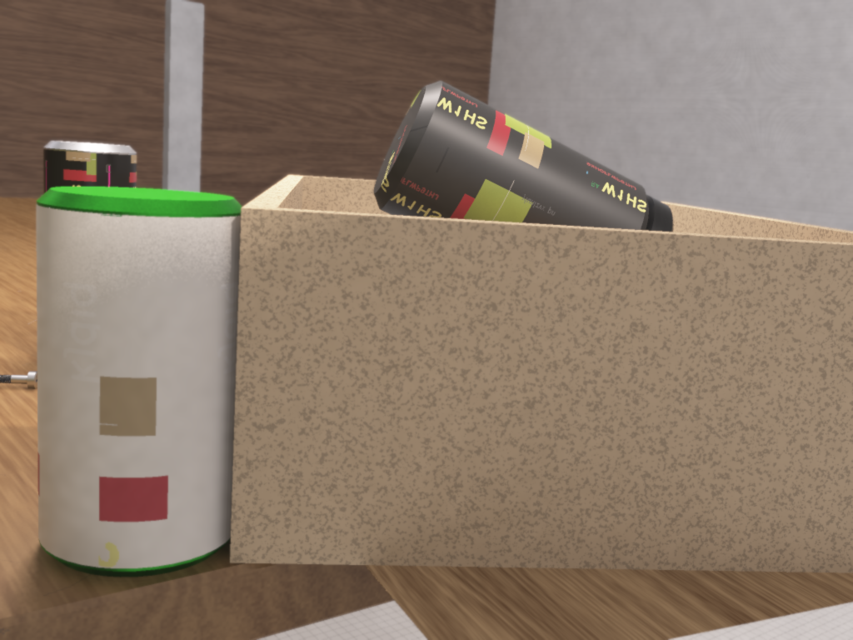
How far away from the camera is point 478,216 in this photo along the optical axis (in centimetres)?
44.4

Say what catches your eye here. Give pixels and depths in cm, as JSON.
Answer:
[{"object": "can", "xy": [136, 377], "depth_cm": 28.1}]

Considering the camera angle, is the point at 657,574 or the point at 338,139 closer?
the point at 657,574

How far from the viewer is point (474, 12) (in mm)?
4554

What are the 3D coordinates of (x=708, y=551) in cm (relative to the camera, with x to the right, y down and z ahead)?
(10.1, 8.3, 33.0)

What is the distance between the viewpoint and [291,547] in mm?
313

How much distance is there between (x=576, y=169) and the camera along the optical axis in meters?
0.45

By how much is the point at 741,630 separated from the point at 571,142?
266.2cm

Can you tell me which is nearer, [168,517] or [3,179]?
[168,517]

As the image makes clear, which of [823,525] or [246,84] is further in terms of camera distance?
[246,84]

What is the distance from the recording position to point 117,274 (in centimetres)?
27.5

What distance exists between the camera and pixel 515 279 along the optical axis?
0.998 ft

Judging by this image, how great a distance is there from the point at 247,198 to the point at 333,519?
11.994ft

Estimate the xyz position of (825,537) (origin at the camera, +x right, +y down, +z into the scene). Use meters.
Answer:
(0.145, 0.079, 0.334)

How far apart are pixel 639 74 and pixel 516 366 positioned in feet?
13.20

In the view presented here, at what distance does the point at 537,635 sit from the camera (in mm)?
278

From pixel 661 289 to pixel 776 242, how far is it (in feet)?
0.14

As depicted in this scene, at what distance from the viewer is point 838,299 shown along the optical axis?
318 millimetres
